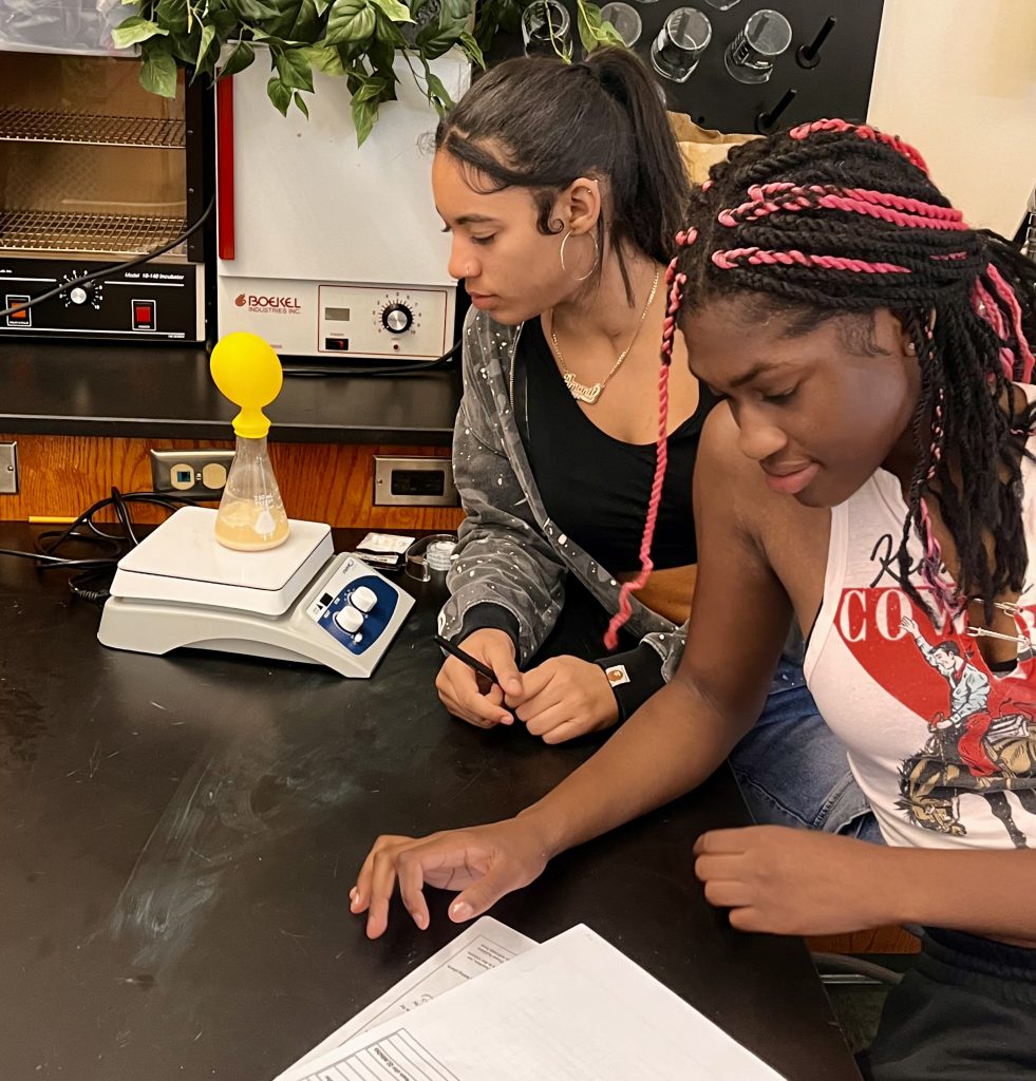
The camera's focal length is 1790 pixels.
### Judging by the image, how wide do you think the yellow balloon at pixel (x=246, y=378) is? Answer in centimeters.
The yellow balloon at pixel (x=246, y=378) has a width of 6 centimeters.

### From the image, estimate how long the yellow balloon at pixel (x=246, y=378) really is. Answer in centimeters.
The actual length of the yellow balloon at pixel (x=246, y=378) is close to 9 centimeters.

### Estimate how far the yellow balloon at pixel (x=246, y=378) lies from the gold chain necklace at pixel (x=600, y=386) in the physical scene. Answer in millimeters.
Straight-line distance, the gold chain necklace at pixel (x=600, y=386) to the yellow balloon at pixel (x=246, y=378): 344 millimeters.

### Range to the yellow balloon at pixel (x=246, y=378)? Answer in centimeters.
Looking through the camera, the yellow balloon at pixel (x=246, y=378) is about 150 centimeters away.

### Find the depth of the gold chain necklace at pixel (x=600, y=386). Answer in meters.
The gold chain necklace at pixel (x=600, y=386) has a depth from the camera of 1.66 meters.

